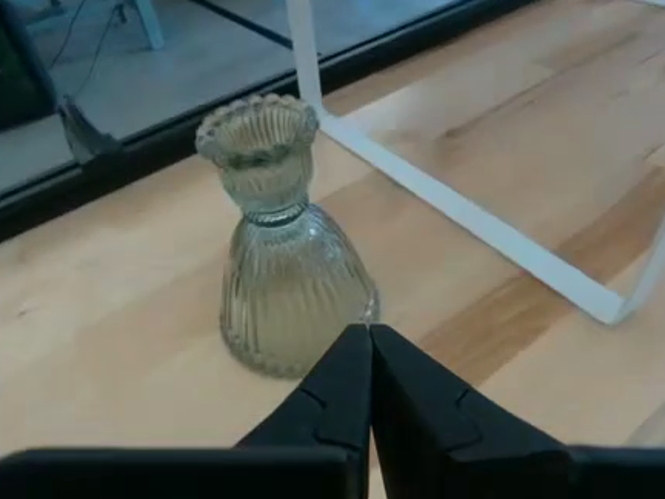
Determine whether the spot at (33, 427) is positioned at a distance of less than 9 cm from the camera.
no
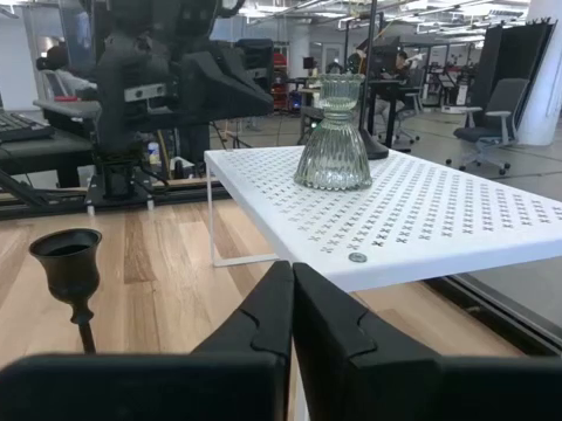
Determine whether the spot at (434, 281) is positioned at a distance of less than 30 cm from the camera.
no
